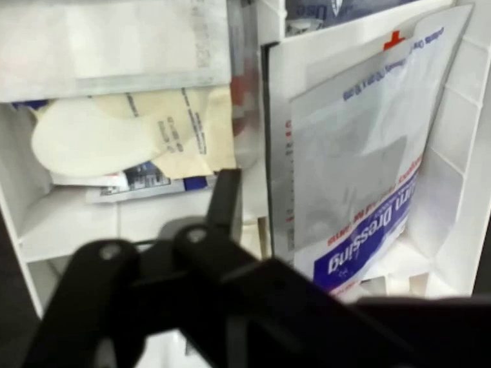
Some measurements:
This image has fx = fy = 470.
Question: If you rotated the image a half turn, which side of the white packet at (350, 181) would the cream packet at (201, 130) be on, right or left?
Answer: Right.

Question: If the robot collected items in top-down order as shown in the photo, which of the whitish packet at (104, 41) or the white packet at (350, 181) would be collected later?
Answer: The white packet.

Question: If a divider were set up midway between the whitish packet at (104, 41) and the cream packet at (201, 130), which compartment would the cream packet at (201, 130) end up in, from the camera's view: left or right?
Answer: Right.

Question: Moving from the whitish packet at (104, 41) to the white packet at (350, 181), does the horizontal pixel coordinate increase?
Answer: Yes.

